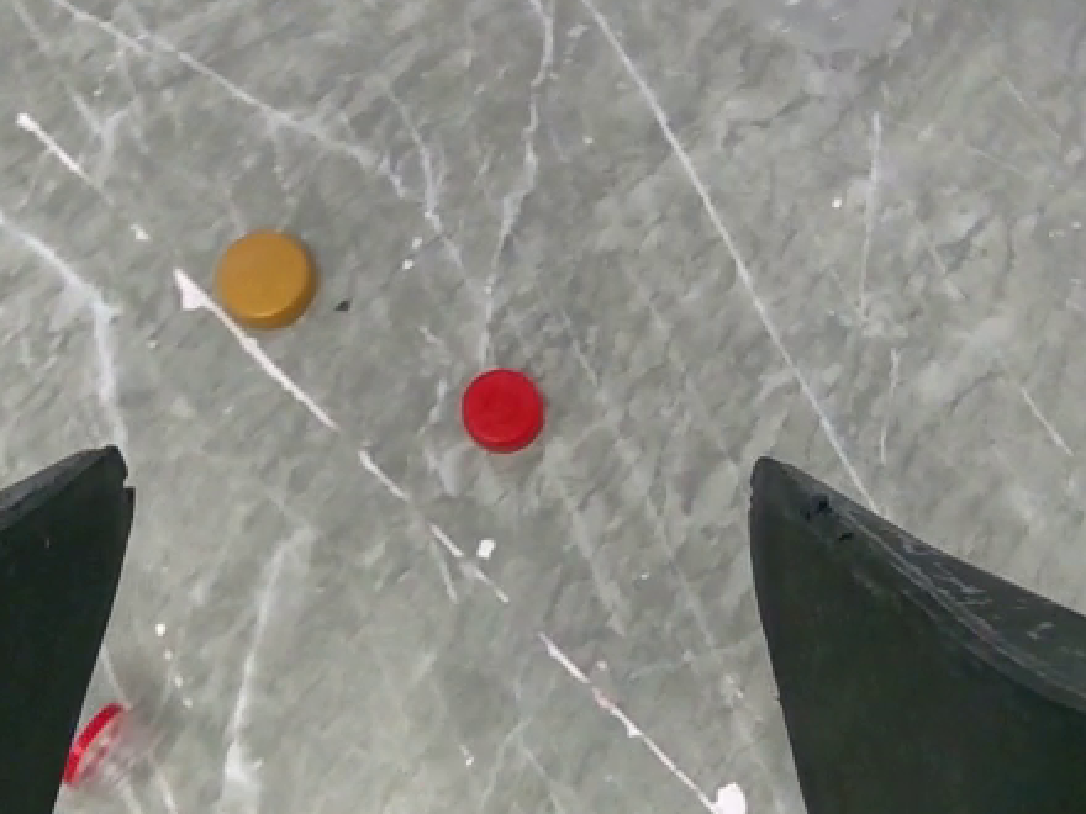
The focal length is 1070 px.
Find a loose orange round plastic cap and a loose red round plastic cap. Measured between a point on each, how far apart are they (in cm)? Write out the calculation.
Loose orange round plastic cap: at (265, 277), depth: about 43.5 cm
Loose red round plastic cap: at (502, 410), depth: about 41.3 cm
Offset across the image: about 11.0 cm
Depth offset = 43.5 - 41.3 = 2.2 cm
Straight-line distance = sqrt(offset across the image^2 + depth offset^2) = sqrt(11.0^2 + 2.2^2) = 11.2 cm
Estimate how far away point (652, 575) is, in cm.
40.0
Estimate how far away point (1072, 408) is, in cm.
40.9
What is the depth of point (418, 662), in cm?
39.6
